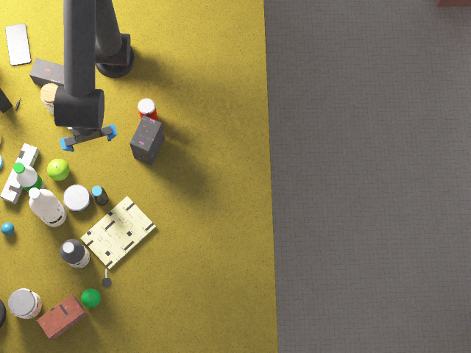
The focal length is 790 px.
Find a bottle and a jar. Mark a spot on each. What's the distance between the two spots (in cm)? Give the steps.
Bottle: pixel (75, 254), depth ≈ 226.2 cm
Jar: pixel (24, 304), depth ≈ 229.4 cm
Difference across the image ≈ 21.3 cm
Depth difference = 229.4 − 226.2 = 3.2 cm
Distance = √(difference across the image² + depth difference²) = √(21.3² + 3.2²) = 21.5 cm
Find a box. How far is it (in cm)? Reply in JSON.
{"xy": [12, 182], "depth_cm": 244.0}
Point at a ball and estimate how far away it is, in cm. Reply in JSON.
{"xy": [7, 229], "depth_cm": 240.2}
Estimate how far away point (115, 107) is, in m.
2.552
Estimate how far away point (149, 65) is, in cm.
259.1
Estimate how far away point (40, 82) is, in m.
2.528
